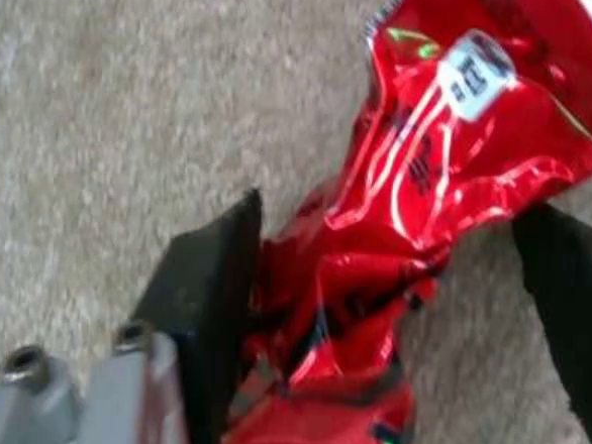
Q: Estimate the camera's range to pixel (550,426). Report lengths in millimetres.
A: approx. 116 mm
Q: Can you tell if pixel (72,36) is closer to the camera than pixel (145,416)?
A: no
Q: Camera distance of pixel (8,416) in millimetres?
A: approx. 73 mm
